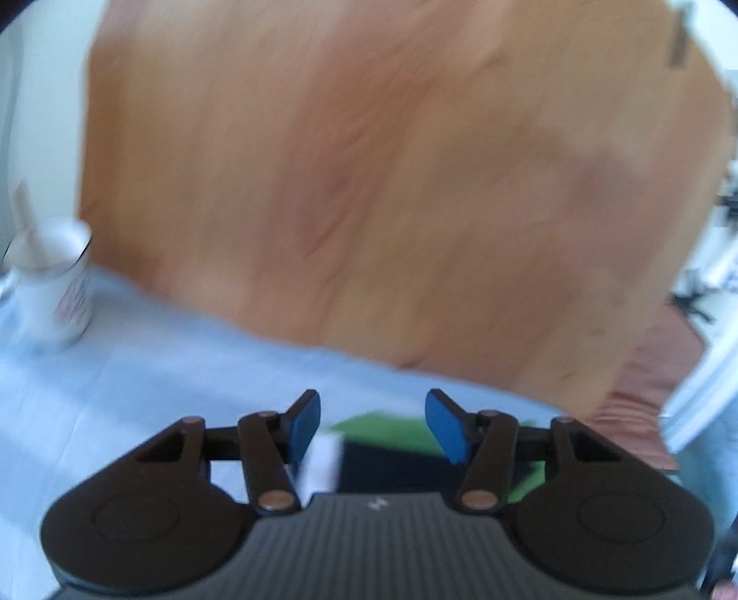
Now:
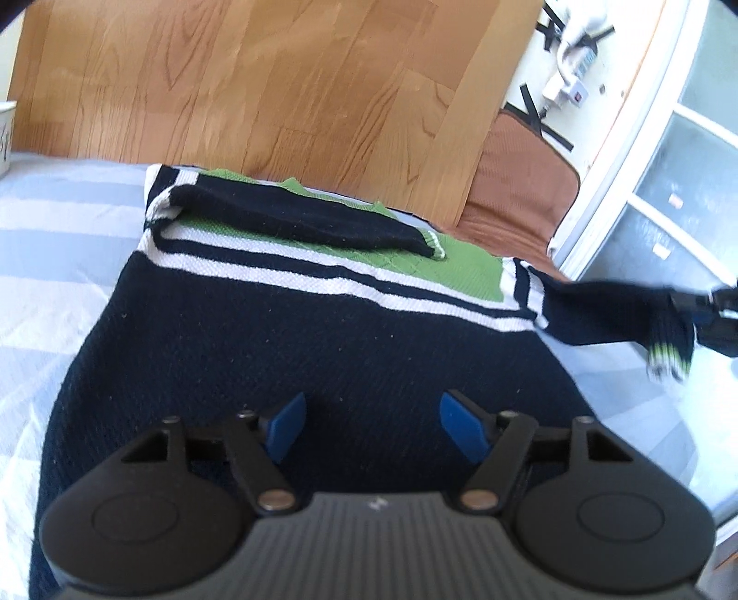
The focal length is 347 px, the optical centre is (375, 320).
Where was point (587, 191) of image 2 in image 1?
[711, 363]
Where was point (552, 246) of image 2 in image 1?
[663, 414]
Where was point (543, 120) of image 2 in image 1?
[694, 302]
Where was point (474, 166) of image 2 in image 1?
[625, 360]
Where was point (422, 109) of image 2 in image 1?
[598, 308]
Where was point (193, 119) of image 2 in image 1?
[341, 295]
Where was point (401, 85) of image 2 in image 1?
[585, 282]
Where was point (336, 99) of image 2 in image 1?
[515, 295]
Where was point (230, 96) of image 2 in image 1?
[393, 277]
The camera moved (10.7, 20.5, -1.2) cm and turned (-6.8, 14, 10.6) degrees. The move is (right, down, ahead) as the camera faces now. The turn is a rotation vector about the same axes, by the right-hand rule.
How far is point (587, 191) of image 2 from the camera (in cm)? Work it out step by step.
Match in image 1: (711, 363)
Lens distortion: too large to triangulate
Depth by eye ≈ 66.8 cm
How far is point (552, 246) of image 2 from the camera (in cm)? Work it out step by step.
Match in image 1: (663, 414)
Lens distortion: too large to triangulate
Depth by eye ≈ 76.1 cm
